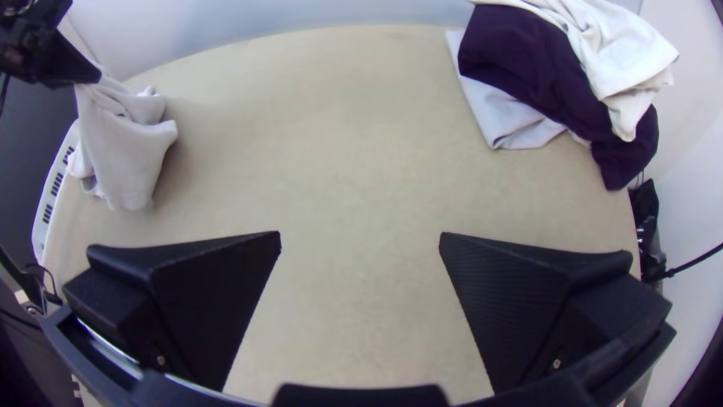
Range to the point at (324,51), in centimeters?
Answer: The depth is 36.5 cm.
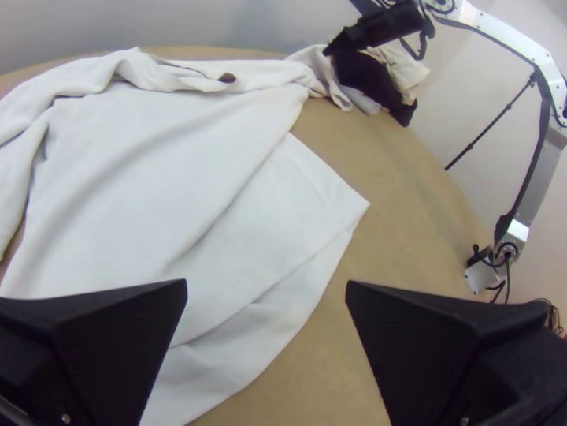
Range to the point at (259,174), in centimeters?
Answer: The depth is 32.0 cm.
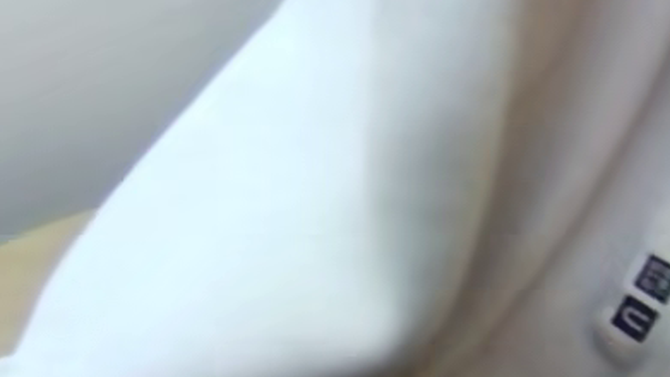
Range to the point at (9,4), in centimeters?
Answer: The depth is 41.5 cm.
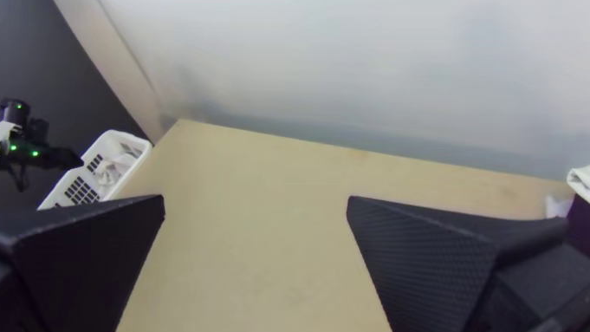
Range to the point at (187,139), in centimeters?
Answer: The depth is 80.0 cm.
